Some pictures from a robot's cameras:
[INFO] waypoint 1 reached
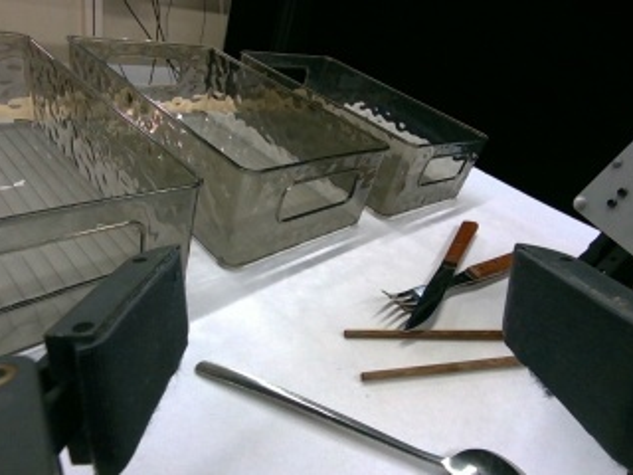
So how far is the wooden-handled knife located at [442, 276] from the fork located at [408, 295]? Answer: approximately 4.0 cm
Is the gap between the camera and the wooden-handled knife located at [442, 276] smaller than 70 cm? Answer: yep
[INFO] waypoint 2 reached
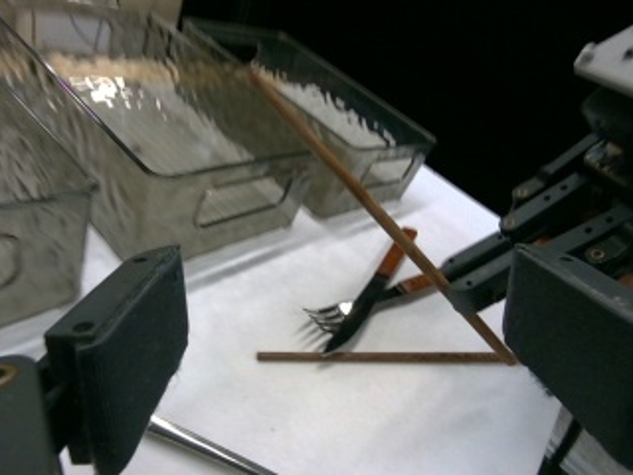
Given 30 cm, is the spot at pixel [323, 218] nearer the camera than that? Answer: nope
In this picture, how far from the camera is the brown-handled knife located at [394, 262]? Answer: approximately 36.4 cm
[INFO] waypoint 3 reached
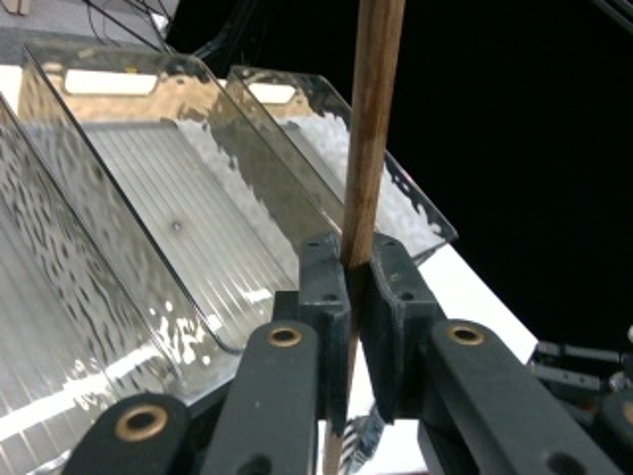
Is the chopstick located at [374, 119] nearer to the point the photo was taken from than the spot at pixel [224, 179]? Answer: yep
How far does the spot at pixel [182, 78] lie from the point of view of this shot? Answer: approximately 40.8 cm
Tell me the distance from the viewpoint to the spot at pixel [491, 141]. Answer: approximately 114.4 cm
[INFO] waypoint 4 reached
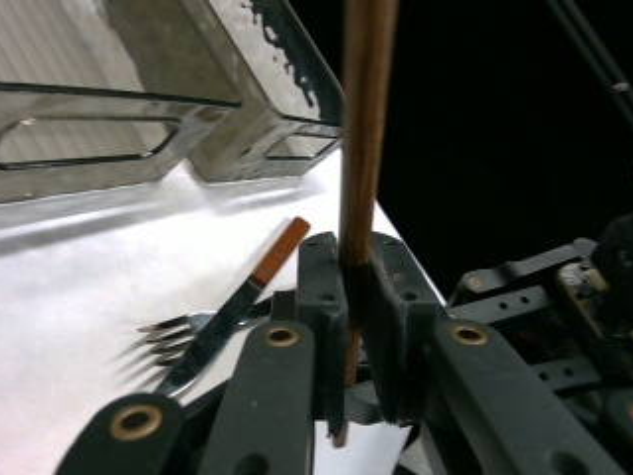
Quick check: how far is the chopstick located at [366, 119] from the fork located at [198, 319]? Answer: approximately 18.9 cm
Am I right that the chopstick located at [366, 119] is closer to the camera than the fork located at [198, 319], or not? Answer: yep
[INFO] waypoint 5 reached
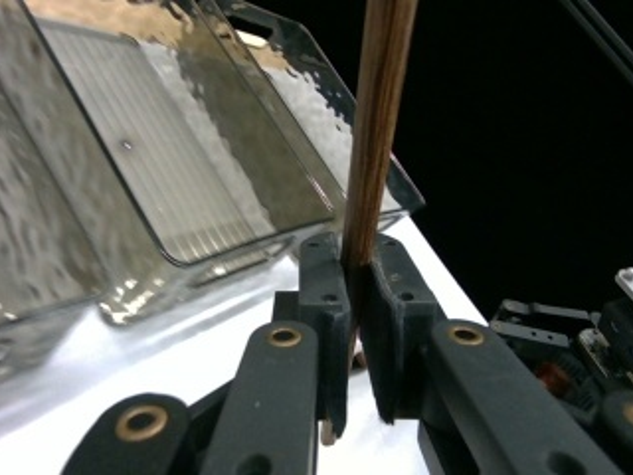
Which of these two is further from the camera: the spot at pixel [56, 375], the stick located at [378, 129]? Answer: the spot at pixel [56, 375]
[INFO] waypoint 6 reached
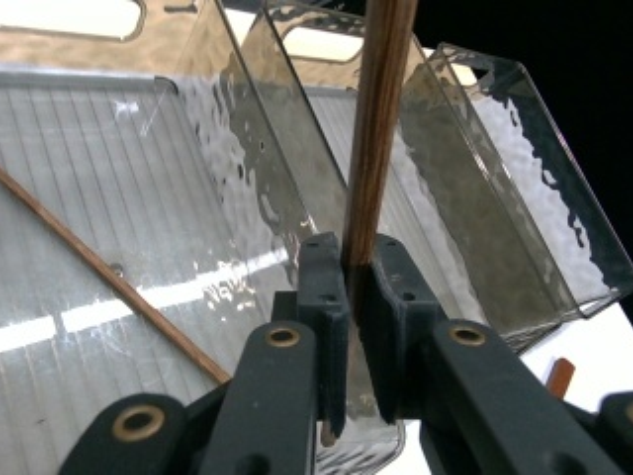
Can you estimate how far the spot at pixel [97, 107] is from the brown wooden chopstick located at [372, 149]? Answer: approximately 23.5 cm
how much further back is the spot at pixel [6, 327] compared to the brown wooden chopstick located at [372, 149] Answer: approximately 11.0 cm
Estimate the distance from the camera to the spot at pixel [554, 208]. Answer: approximately 46.4 cm
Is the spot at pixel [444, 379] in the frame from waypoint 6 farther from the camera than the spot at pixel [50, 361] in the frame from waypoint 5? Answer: nope
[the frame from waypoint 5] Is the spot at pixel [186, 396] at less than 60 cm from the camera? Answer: yep
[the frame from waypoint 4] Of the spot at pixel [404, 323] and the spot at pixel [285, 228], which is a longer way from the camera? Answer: the spot at pixel [285, 228]
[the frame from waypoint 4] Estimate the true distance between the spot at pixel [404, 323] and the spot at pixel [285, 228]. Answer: approximately 27.7 cm
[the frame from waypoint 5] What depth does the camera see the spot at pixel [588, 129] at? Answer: approximately 100.8 cm
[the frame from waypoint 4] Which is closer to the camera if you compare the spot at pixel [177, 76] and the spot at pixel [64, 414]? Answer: the spot at pixel [64, 414]
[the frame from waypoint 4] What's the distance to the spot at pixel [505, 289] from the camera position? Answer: approximately 17.4 cm
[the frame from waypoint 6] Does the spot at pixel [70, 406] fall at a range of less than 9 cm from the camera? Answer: nope
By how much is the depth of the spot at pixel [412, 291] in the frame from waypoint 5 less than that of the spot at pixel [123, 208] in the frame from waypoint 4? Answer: 15.3 cm
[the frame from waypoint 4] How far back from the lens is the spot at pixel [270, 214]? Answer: approximately 34.0 cm
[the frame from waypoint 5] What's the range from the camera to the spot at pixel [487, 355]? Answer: approximately 6.5 cm
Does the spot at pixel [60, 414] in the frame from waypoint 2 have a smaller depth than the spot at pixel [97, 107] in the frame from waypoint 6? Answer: yep
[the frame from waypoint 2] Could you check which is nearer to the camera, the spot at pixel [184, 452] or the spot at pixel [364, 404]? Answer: the spot at pixel [184, 452]
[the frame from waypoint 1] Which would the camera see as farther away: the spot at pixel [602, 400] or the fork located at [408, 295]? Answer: the fork located at [408, 295]
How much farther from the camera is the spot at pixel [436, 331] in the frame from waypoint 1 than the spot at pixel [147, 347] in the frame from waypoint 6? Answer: 7.2 cm
